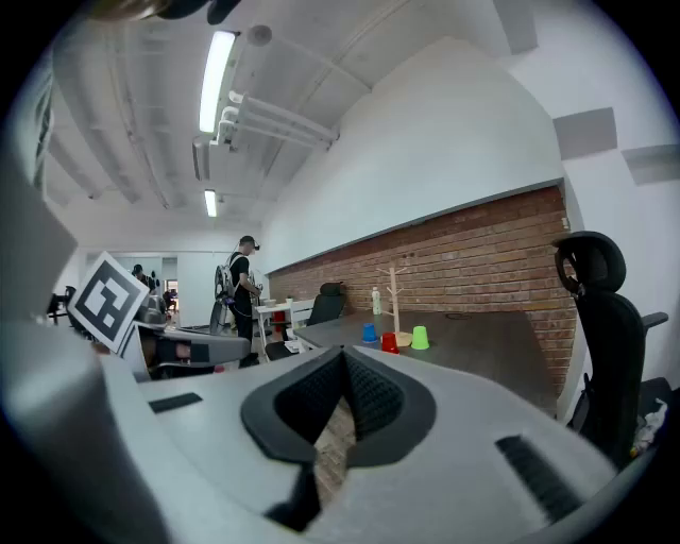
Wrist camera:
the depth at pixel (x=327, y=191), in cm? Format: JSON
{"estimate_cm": 187.9}

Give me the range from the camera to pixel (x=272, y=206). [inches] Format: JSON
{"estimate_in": 155.8}

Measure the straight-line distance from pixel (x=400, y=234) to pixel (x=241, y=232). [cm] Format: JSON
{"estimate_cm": 497.3}

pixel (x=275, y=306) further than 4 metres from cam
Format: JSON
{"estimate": false}

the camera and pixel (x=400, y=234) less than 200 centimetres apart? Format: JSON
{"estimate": true}

